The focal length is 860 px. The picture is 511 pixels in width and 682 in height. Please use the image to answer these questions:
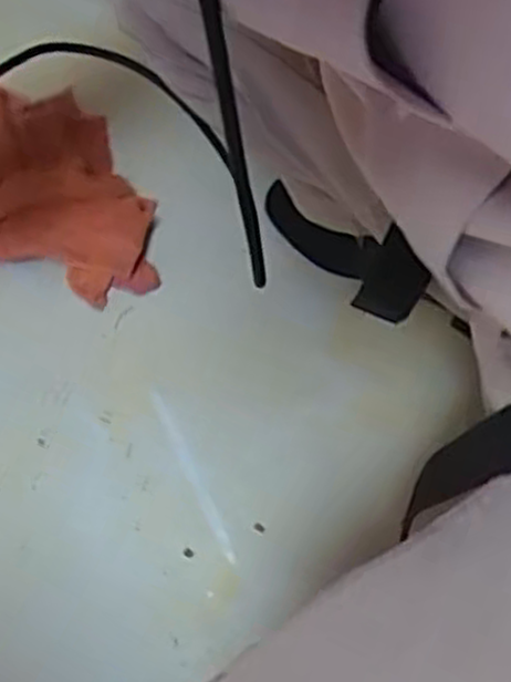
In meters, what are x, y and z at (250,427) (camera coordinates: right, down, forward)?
(-0.004, 0.066, 0.646)

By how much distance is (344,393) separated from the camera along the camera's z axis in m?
0.65

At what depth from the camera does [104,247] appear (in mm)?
673

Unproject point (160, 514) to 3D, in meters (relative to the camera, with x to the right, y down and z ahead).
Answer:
(-0.069, 0.126, 0.614)

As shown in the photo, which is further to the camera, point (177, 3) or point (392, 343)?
point (392, 343)

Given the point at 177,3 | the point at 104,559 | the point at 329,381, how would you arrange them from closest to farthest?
the point at 177,3, the point at 104,559, the point at 329,381

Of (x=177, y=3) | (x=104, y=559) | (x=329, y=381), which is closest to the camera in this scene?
(x=177, y=3)

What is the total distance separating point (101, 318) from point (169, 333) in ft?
0.19

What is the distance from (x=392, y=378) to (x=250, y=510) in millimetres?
147

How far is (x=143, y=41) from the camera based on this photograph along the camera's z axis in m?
0.38

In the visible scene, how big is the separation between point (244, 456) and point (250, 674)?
389 mm

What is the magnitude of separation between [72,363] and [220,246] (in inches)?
5.93

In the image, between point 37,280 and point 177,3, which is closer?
point 177,3

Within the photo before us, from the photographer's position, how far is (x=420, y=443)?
630mm

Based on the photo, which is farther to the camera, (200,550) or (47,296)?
(47,296)

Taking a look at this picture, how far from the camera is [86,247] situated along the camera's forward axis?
0.67 metres

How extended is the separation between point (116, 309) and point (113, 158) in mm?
132

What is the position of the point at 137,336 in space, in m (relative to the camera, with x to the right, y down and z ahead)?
(-0.093, -0.004, 0.671)

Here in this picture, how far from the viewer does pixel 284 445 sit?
643 mm

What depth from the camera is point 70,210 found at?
0.68 meters

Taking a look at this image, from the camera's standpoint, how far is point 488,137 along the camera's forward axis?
0.18 metres

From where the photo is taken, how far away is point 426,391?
0.64 m

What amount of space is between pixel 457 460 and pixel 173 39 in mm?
240
